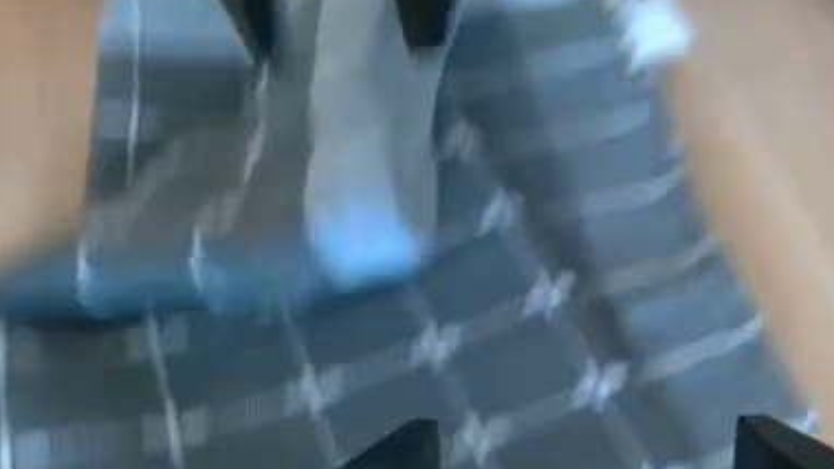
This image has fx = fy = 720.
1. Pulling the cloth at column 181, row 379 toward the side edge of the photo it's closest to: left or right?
left
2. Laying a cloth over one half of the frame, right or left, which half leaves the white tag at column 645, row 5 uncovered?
left
